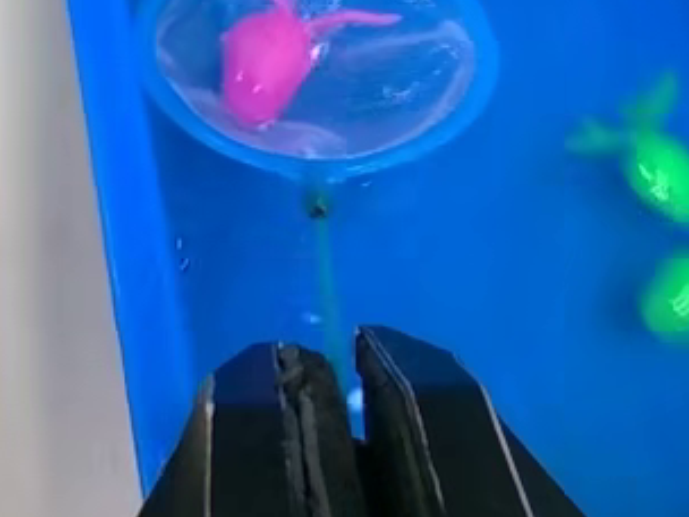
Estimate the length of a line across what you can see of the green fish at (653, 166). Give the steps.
True span ≈ 2.9 cm
Opposite edges: (623, 115), (687, 222)
Span in the image = √((687 - 623)² + (222 - 115)²) = 125 px
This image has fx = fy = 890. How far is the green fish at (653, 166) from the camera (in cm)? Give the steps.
Depth = focal length · true span / span in the image = 890 · 2.9 / 125 = 20.6 cm
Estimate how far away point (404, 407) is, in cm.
7.1
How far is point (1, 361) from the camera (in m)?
0.199
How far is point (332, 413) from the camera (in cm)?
7.4
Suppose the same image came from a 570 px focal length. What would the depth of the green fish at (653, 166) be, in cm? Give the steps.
Depth = focal length · true span / span in the image = 570 · 2.9 / 125 = 13.2 cm
